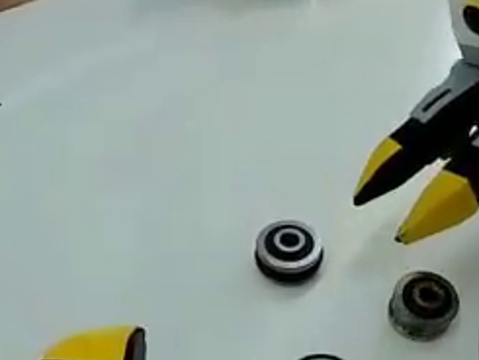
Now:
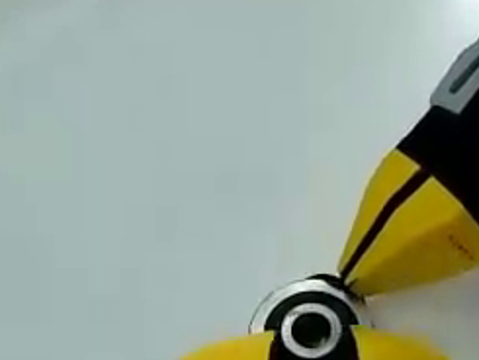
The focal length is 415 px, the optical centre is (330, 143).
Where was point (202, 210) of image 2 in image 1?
[235, 186]
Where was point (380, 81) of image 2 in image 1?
[353, 132]
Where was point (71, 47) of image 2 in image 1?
[139, 75]
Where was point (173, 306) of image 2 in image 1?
[212, 230]
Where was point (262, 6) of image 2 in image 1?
[282, 73]
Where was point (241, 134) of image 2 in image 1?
[262, 150]
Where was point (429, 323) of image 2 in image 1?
[355, 256]
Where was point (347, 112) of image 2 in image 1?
[328, 147]
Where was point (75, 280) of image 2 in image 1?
[149, 213]
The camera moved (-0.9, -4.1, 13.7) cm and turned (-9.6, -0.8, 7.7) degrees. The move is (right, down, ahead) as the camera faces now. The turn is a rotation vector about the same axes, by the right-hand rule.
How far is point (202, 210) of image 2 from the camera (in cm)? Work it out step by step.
Same point in image 1: (235, 186)
Lens distortion: too large to triangulate
Depth by eye ≈ 18.5 cm
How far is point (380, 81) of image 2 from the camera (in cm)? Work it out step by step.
Same point in image 1: (353, 132)
Lens distortion: small
Without the rotation = (353, 132) rotated by (9.6, 0.8, -7.7) degrees = (353, 58)
Disparity in x = 353 - 380 = -27 px
Pixels from centre = 353 - 330 = 23 px
Depth = (focal length * move right - pixels from centre * move ahead) / disparity = (415 * (-0.9) - 23 * 13.7) / (-27) = (-373.5 - 315.1) / (-27) = -688.6 / (-27) = 25.5 cm
